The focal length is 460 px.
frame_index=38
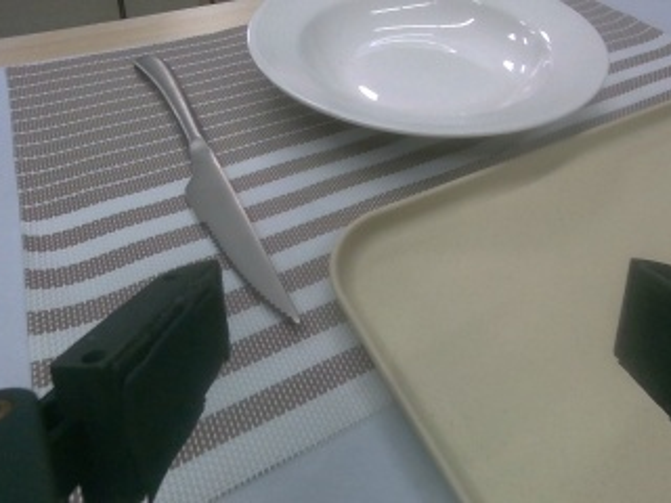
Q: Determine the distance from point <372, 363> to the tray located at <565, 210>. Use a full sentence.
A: Taking depth into account, point <372, 363> and the tray located at <565, 210> are 4.9 in apart.
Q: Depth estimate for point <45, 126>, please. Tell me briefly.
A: Measured from the camera, point <45, 126> is 10.5 in away.
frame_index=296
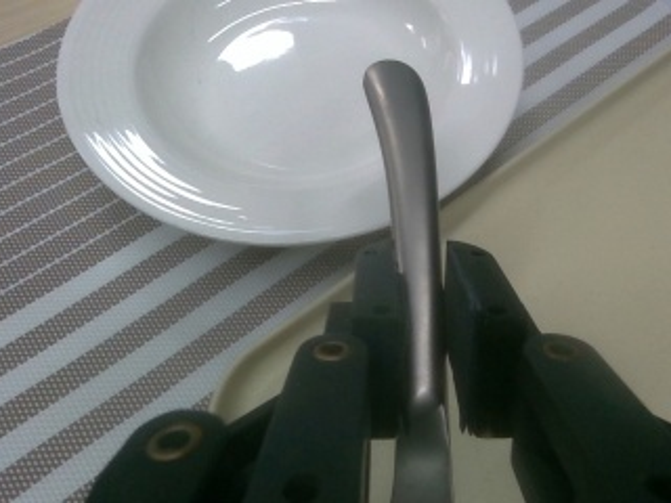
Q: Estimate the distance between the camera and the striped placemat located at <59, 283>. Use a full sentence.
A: The depth of the striped placemat located at <59, 283> is 8.1 in.
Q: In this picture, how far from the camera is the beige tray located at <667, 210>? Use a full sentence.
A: The z-distance from the camera to the beige tray located at <667, 210> is 8.0 in.
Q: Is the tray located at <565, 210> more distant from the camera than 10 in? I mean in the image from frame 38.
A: No.
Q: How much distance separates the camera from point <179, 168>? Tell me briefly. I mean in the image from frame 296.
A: Point <179, 168> appears at a camera distance of 7.8 in.
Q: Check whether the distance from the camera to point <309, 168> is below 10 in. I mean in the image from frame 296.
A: Yes.
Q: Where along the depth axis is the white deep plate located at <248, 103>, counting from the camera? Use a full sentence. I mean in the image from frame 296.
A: The camera depth at the white deep plate located at <248, 103> is 9.3 in.
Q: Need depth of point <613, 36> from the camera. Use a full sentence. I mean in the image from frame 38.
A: From where the picture was taken, point <613, 36> is about 13.0 in away.
